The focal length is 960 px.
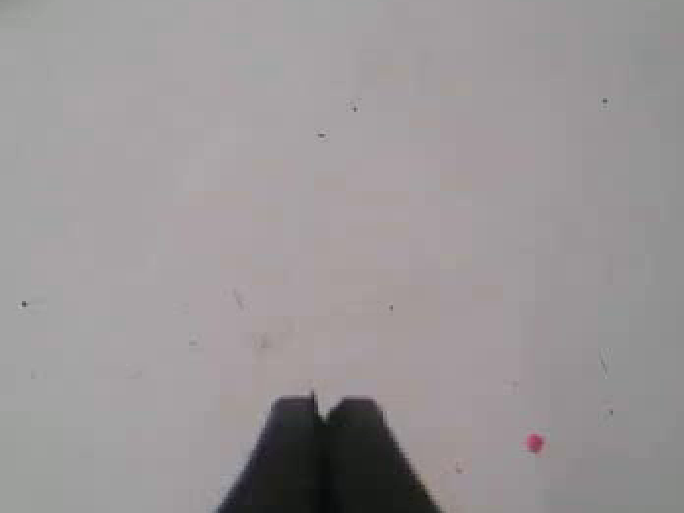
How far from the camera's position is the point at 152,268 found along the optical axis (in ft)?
0.962

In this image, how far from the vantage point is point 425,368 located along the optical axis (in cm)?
25.7

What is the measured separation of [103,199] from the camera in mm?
314

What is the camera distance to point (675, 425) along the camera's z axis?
23.8 cm

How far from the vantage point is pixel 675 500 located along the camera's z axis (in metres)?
0.227

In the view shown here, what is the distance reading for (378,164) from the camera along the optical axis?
12.06 inches

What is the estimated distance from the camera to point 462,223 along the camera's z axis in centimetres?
28.6

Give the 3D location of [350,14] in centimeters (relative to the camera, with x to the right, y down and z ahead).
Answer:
(0.3, -9.0, 35.7)

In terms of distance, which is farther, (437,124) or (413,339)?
(437,124)

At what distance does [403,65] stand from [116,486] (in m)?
0.171

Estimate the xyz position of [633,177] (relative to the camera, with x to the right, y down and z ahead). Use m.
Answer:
(0.086, -0.023, 0.288)

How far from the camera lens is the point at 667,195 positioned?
28.2 centimetres

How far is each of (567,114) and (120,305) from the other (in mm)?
151

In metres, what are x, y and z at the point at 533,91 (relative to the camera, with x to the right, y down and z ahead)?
(0.063, -0.054, 0.318)

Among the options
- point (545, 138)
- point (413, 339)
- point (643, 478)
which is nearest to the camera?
point (643, 478)

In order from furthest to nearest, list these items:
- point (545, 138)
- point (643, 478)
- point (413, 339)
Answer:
point (545, 138) → point (413, 339) → point (643, 478)

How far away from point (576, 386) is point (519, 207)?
62 mm

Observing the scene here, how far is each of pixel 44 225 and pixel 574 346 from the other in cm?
17.0

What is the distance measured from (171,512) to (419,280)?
0.301 ft

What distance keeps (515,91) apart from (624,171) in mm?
49

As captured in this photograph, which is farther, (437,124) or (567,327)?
(437,124)

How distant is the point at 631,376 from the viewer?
0.813 ft

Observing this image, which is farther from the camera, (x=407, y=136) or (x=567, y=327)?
(x=407, y=136)
